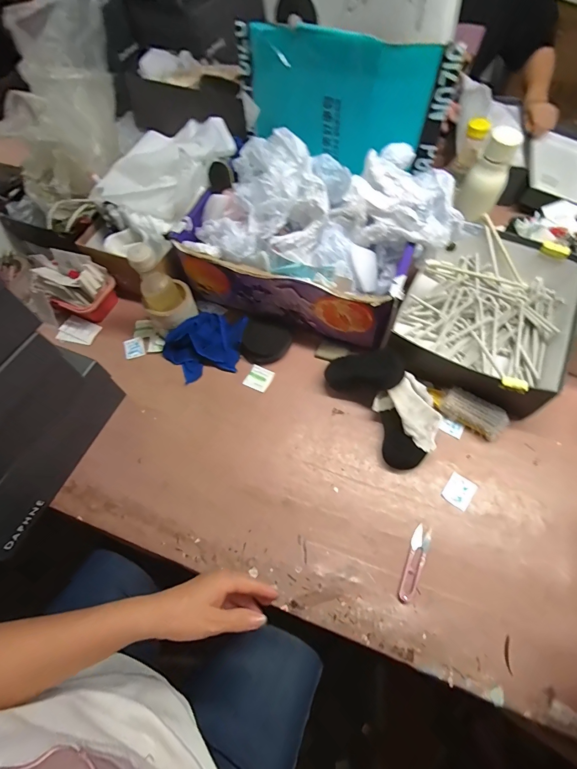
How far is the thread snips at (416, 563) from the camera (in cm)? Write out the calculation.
Opposite edges: (423, 525), (402, 604)
Physical size ~ 11.4 cm
Size in pixels = sqrt((423 - 402)**2 + (604 - 525)**2) = 82 px
Focal length ~ 360 px
Depth = focal length * physical size / size in pixels = 360 * 11.4 / 82 = 50.0 cm
